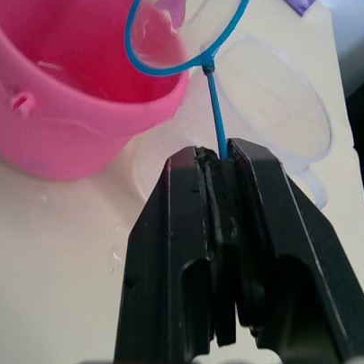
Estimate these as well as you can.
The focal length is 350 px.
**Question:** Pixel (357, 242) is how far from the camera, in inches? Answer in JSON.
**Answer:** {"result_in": 15.2}

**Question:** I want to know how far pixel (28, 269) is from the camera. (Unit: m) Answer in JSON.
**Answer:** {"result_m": 0.198}

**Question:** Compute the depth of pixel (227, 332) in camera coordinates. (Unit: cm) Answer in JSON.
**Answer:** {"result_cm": 6.7}

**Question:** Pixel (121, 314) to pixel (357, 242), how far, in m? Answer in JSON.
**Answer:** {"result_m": 0.385}

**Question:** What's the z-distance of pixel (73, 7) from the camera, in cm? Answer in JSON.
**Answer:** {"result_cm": 20.2}

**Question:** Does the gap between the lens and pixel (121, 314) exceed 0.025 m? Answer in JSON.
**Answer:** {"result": true}

